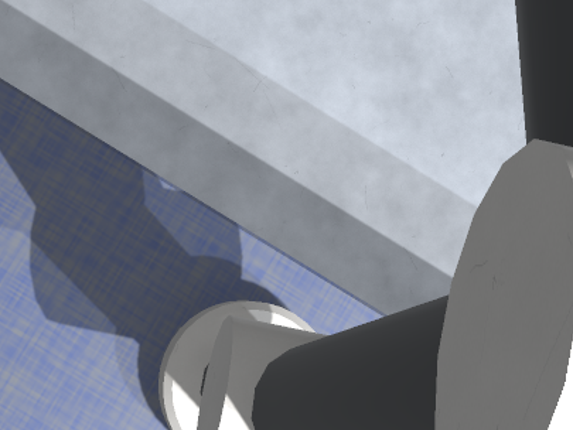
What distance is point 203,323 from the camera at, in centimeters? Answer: Around 67.4 centimeters.
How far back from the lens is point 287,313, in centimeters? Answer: Somewhere near 68.3 centimeters.
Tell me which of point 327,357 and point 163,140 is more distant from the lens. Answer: Point 163,140 is more distant.
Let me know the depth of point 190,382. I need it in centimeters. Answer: I'd say 67.0 centimeters.
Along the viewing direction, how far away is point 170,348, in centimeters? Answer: Somewhere near 68.5 centimeters.
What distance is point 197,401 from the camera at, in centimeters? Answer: About 67.0 centimeters.
